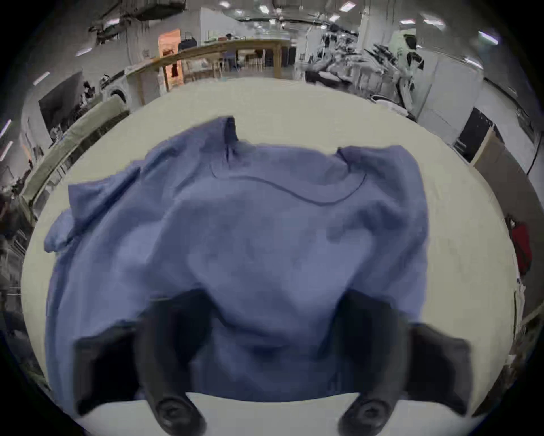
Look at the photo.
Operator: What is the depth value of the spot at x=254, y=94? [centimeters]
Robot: Relative to the camera, the spot at x=254, y=94 sits at a depth of 39.8 centimeters.
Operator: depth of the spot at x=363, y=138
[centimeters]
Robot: The spot at x=363, y=138 sits 26.5 centimeters from the camera.
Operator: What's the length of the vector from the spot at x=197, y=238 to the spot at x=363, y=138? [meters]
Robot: The 3D distance between the spot at x=197, y=238 and the spot at x=363, y=138 comes to 0.335 meters.
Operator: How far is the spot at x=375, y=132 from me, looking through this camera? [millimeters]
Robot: In this image, the depth of the spot at x=375, y=132 is roughly 301 millimeters.
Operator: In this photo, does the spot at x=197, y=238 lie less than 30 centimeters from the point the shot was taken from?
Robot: Yes.
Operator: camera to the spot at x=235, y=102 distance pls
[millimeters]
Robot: From the lens, the spot at x=235, y=102 is about 349 millimeters away.
